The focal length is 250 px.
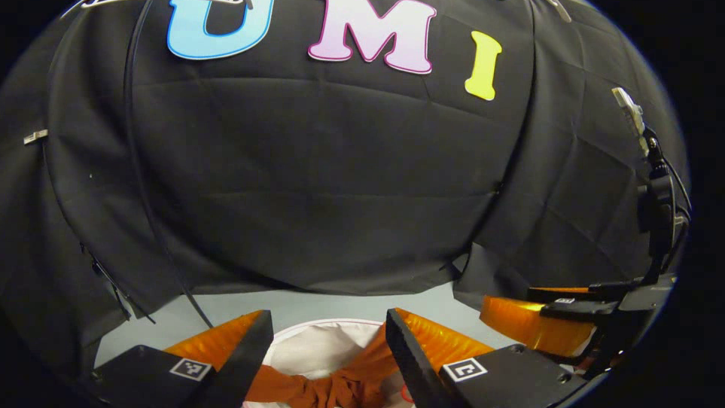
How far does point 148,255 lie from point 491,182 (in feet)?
4.568

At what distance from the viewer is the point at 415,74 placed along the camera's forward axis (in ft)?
1.817

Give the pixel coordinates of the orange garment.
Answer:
[330, 394]

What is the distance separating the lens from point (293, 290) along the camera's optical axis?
1025mm

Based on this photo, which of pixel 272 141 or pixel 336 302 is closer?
pixel 272 141

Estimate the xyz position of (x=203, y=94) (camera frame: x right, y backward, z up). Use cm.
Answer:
(-37.1, -42.9, 30.4)

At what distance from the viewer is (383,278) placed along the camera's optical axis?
1041 millimetres

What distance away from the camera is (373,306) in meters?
1.054

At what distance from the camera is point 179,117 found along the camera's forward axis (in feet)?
1.423

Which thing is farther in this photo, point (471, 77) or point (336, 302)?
point (336, 302)

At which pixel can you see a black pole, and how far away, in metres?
(135, 155), 0.286 metres

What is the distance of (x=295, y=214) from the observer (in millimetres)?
697

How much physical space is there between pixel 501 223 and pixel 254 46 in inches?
46.28

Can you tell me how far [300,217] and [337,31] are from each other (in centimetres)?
60.7

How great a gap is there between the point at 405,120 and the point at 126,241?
1.048 m

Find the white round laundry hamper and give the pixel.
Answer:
[308,342]

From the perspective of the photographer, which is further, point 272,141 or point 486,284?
point 486,284

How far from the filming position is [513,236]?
951mm

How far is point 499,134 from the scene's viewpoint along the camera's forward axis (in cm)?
76.7

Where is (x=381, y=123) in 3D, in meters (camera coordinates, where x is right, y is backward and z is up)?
(0.055, -0.611, 0.245)
